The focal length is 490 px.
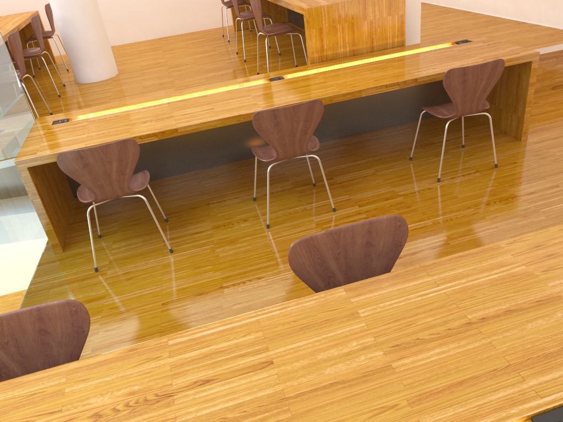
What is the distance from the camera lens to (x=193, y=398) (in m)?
1.10

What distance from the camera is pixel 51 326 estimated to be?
1344 mm

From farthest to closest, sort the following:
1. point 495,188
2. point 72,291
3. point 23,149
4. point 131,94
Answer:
1. point 131,94
2. point 495,188
3. point 23,149
4. point 72,291

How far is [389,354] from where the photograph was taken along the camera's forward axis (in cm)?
115

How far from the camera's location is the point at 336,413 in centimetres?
103

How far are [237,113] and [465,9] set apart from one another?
164 inches

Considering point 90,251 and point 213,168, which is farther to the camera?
point 213,168

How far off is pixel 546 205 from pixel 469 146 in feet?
2.82

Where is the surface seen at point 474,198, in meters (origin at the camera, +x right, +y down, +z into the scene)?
(1.12, -0.08, 2.83)

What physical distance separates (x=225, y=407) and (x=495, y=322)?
0.68 meters

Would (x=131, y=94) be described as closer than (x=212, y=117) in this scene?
No

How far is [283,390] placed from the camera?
3.59 feet

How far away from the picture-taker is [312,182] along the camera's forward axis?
3.25 meters

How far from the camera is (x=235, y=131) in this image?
3.57 m

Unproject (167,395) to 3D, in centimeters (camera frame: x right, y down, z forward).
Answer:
(-26, 42, 112)

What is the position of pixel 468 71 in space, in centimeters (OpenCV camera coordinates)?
(105, -78, 274)

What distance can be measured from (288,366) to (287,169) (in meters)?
2.40

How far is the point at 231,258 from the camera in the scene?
2.61 meters

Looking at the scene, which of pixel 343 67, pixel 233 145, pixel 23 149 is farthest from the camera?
pixel 233 145

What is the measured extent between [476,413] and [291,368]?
407 mm

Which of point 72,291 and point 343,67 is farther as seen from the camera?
point 343,67

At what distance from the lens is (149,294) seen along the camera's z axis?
2428mm

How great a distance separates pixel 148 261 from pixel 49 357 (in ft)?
4.30
